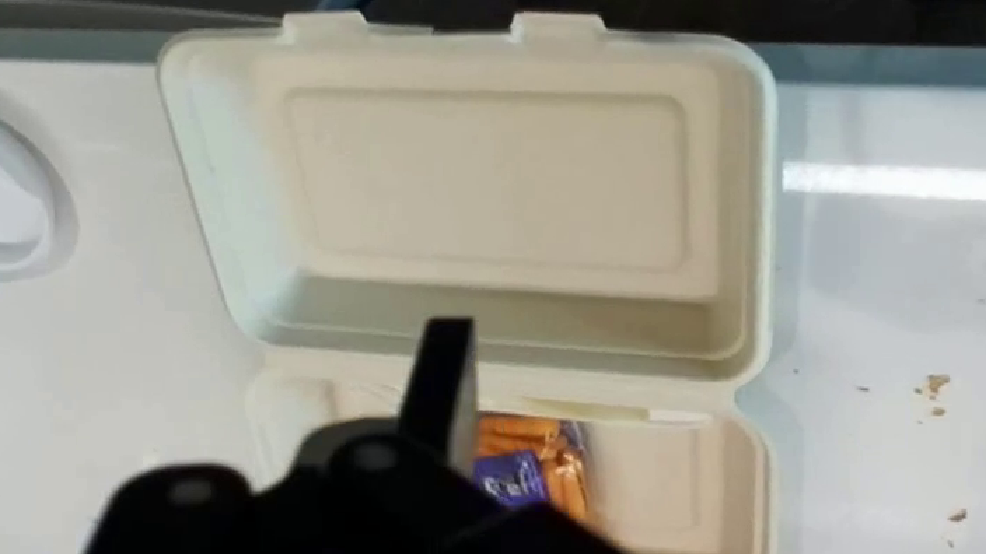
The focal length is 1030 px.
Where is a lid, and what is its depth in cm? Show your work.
Position in the image: (511, 179)
Edges: (187, 169), (771, 206)
Apparent size = sqrt((771 - 187)**2 + (206 - 169)**2) = 585 px
True size ~ 22.9 cm
Depth = focal length * true size / apparent size = 1030 * 22.9 / 585 = 40.3 cm
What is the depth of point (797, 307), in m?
0.423
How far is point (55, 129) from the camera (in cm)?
46.2
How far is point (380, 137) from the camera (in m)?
0.425
